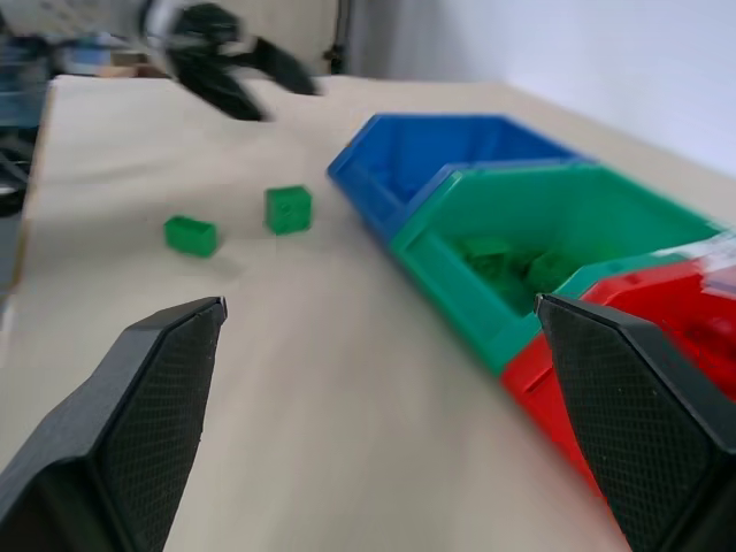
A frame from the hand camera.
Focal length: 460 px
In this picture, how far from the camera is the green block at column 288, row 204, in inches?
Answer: Approximately 13.4 in.
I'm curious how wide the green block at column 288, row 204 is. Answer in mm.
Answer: Around 34 mm, I'd say.
